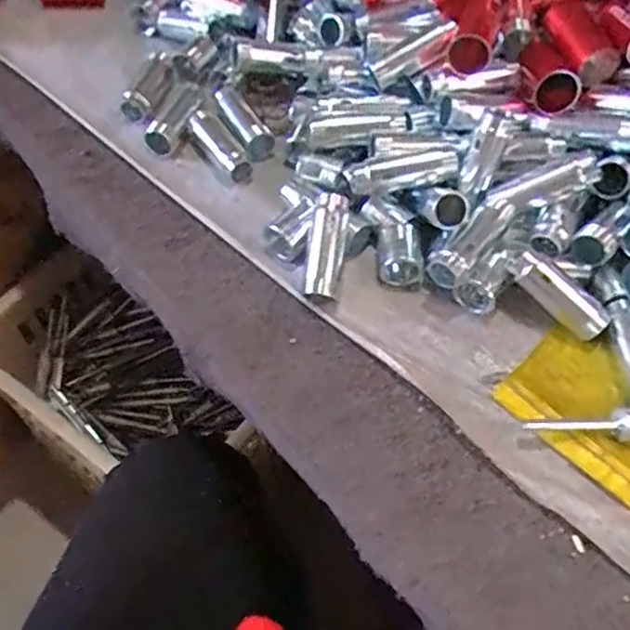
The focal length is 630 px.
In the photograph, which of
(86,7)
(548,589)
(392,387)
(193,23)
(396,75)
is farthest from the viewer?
(86,7)

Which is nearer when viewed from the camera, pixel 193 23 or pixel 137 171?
pixel 137 171

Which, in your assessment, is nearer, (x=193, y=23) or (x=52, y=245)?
(x=193, y=23)

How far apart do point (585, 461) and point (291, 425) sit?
16.8 centimetres

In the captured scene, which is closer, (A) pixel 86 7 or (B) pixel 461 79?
(B) pixel 461 79

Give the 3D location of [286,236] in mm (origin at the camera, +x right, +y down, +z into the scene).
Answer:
(-19, -53, 429)

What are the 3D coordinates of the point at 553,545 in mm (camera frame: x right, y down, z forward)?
(125, 121, 332)

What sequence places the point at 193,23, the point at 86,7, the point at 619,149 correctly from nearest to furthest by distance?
the point at 619,149
the point at 193,23
the point at 86,7

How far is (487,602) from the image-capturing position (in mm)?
314

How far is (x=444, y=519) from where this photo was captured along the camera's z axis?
1.112ft

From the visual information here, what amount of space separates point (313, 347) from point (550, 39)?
293 mm

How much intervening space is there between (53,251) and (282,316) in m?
0.464

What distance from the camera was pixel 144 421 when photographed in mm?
822

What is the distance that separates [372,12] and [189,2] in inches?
6.91

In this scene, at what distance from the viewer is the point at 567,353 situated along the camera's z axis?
0.406 meters

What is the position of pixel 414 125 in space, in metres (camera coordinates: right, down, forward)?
(0.073, -0.138, 0.465)

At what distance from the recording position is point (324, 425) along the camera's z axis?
14.50 inches

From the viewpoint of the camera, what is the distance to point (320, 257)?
0.414 metres

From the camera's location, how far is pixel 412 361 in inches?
15.72

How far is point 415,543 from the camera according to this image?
0.330 m

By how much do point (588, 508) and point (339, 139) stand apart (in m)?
0.301

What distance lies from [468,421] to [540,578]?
0.299 feet

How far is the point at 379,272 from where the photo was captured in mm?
435
